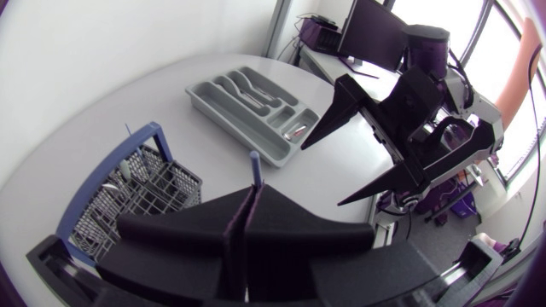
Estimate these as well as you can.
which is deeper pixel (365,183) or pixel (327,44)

pixel (327,44)

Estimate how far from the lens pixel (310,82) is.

Looks like 879 millimetres.

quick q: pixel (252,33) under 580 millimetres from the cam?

nope

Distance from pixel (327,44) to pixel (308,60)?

I'd say 185 millimetres.

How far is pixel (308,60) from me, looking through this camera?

Approximately 1301 millimetres.

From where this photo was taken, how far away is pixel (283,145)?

The depth is 517 millimetres.

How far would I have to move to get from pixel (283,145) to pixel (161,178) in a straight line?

They're about 331 millimetres apart.

